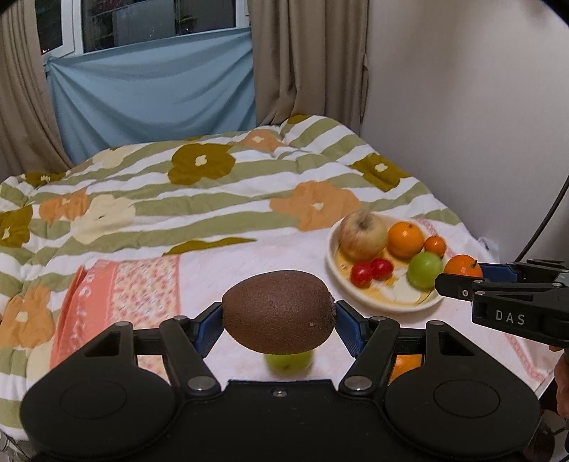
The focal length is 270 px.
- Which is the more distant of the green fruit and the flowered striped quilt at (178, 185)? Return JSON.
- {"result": "flowered striped quilt"}
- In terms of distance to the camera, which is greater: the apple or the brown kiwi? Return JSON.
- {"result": "apple"}
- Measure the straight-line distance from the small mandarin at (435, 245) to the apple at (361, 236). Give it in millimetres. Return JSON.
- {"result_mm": 123}
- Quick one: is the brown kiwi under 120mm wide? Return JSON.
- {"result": true}
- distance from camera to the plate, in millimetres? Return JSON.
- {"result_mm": 348}
